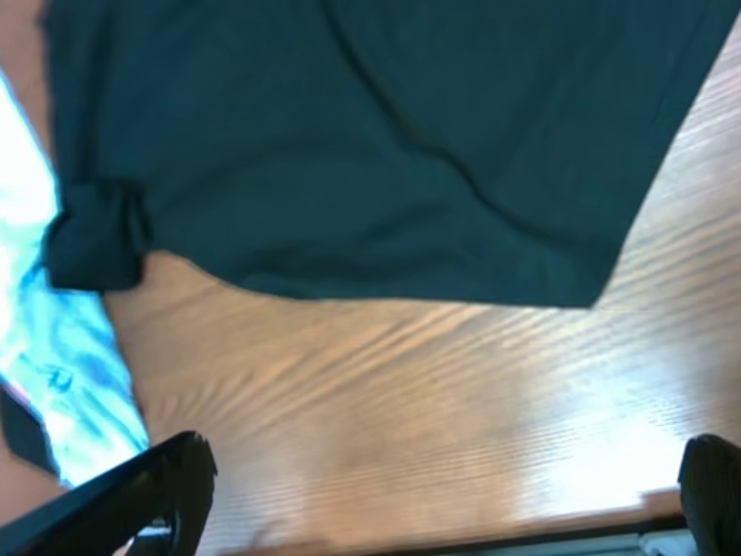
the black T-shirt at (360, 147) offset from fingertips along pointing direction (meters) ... 0.352
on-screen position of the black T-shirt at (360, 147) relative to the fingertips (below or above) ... above
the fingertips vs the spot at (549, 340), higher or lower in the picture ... lower
